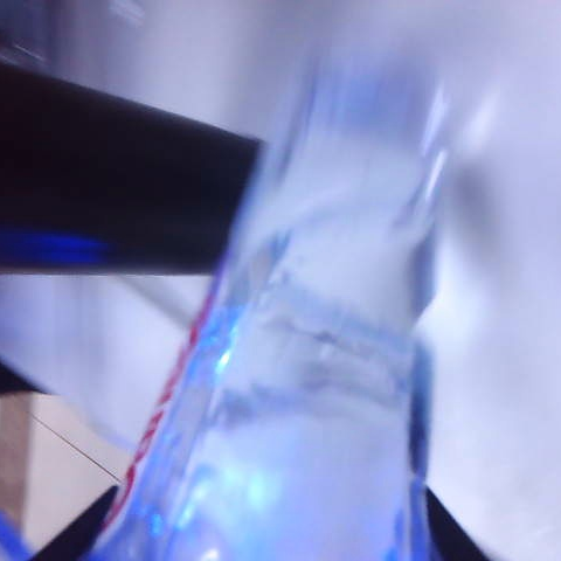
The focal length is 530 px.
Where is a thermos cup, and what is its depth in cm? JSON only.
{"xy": [81, 188], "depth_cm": 15.9}
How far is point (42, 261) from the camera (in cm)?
16.5
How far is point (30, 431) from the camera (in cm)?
167.6
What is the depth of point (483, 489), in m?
0.200
